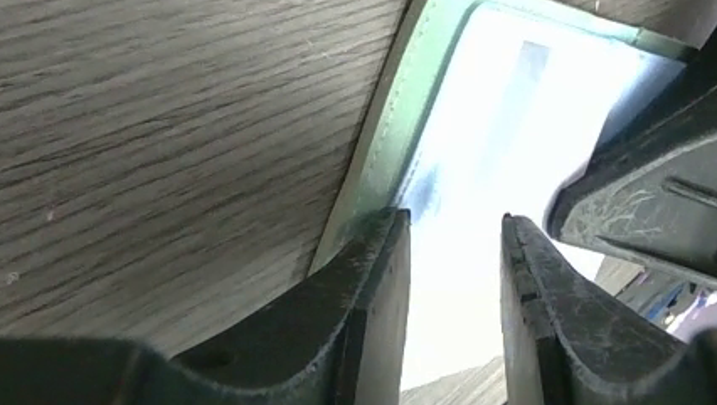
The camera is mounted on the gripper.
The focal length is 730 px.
**At what distance from the camera does pixel (451, 22) appear?
A) 131 millimeters
B) 224 millimeters**
A) 131 millimeters

**Give me the depth of pixel (147, 4).
A) 91 millimeters
B) 44 millimeters**
A) 91 millimeters

**what is distance of pixel (189, 377) to the camera
A) 86 millimeters
B) 22 millimeters
C) 11 millimeters
D) 43 millimeters**
D) 43 millimeters

**Give me the range from the camera to pixel (409, 215).
A) 79 millimeters
B) 153 millimeters**
B) 153 millimeters

**Estimate, in the real 3D scene, the distance from pixel (451, 22) to pixel (9, 278).
A) 171 millimeters
B) 80 millimeters**
B) 80 millimeters

